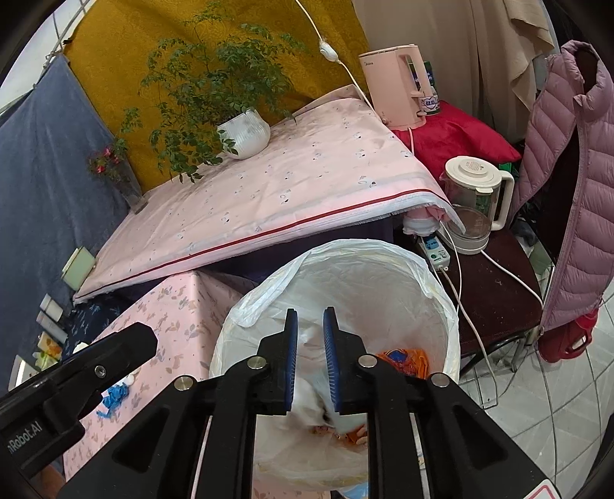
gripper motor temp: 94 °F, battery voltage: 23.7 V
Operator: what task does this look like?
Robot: Probably putting trash in the bin
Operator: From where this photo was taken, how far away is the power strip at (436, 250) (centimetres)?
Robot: 51.7 centimetres
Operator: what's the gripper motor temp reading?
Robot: The gripper motor temp is 94 °F.
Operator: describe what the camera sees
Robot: A black two-jaw gripper is over a bin lined with a white plastic bag, with a cloth-covered surface holding a potted plant behind it and kettles and a puffer vest to the right.
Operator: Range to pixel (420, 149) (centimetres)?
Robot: 51.5 centimetres
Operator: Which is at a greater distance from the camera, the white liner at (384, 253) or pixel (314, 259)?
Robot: Pixel (314, 259)
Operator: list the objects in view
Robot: Lined trash bin, leafy plant in a white pot, pink kettle, glass pitcher with a cream lid, power strip, cables, red cushion-like item, puffer vest, and patterned cloths.
